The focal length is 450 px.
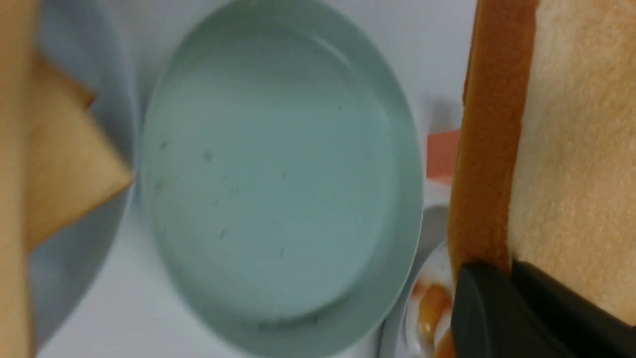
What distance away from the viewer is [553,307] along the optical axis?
9.5cm

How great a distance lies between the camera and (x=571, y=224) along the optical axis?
0.14m

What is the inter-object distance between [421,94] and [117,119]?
26.2 centimetres

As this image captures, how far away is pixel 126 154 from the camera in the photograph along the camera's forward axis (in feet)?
0.62

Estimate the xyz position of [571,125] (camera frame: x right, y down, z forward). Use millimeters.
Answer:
(77, -18, 138)

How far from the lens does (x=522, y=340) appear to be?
8.5 centimetres

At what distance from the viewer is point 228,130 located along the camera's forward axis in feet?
0.79

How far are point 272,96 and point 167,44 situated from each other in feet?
0.21

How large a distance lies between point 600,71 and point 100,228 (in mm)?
187

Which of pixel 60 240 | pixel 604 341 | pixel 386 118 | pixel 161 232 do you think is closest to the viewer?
pixel 604 341

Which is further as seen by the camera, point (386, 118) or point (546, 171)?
point (386, 118)

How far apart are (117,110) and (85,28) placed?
0.04 metres

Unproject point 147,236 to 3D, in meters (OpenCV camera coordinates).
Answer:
(-0.079, 0.024, 0.206)

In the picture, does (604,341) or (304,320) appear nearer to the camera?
(604,341)

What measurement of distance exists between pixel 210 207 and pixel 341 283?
0.10m

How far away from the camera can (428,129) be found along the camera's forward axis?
0.38 m

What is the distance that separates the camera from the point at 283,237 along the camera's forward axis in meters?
0.26

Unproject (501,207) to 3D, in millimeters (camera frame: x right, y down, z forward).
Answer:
(42, 5, 105)

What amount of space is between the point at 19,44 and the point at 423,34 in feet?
1.11

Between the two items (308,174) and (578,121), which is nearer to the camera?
(578,121)

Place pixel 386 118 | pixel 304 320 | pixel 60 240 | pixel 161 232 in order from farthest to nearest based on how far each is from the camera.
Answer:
pixel 386 118 → pixel 304 320 → pixel 161 232 → pixel 60 240

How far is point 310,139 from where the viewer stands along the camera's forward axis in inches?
11.10

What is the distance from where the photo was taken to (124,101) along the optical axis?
196 millimetres
